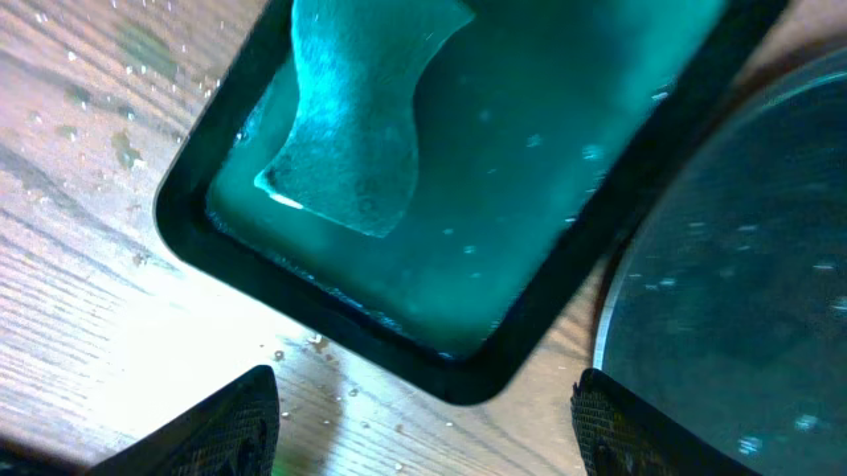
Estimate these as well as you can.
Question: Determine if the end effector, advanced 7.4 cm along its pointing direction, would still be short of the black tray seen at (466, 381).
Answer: yes

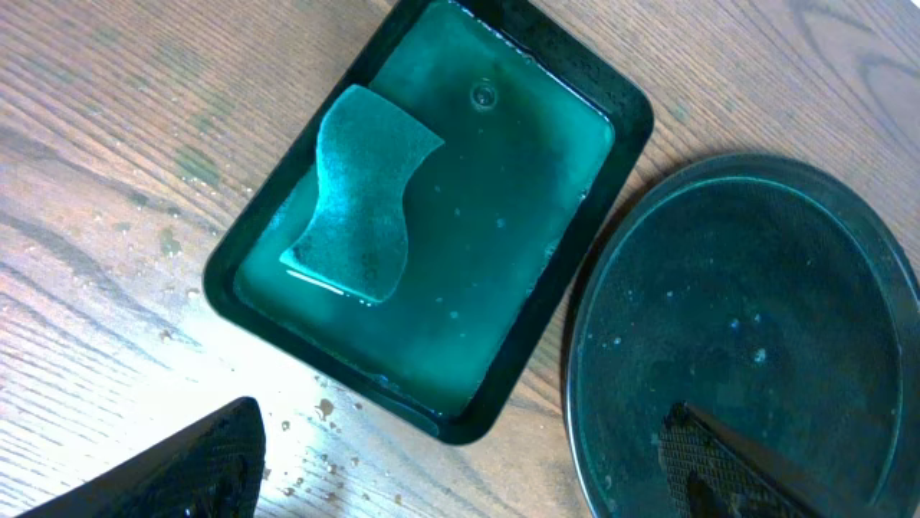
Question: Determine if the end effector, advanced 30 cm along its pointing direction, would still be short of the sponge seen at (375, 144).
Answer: no

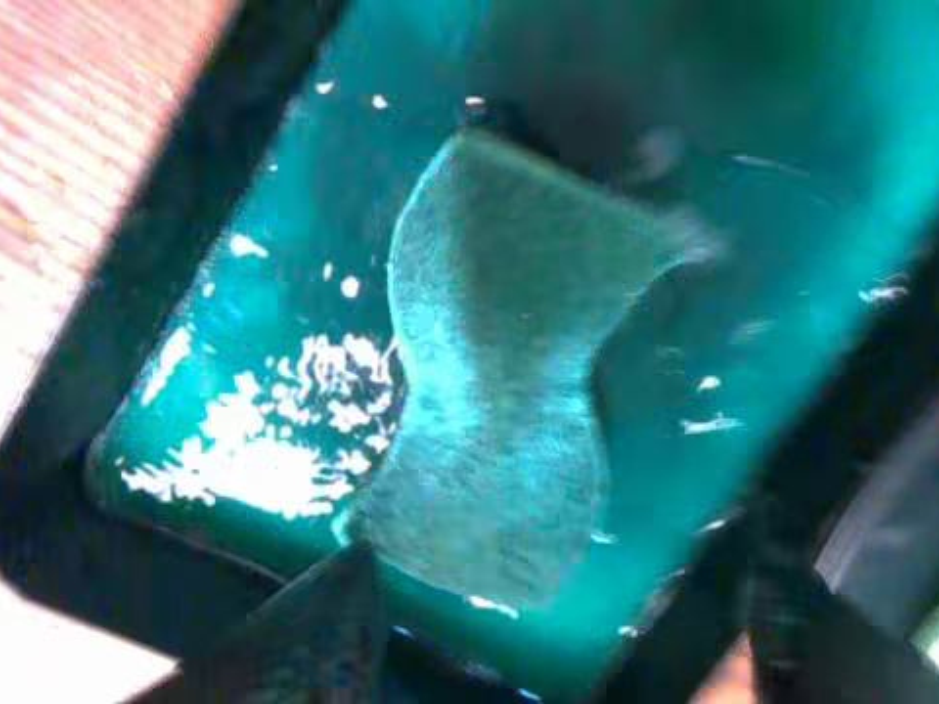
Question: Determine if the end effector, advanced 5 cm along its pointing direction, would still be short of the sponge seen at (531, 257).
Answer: yes

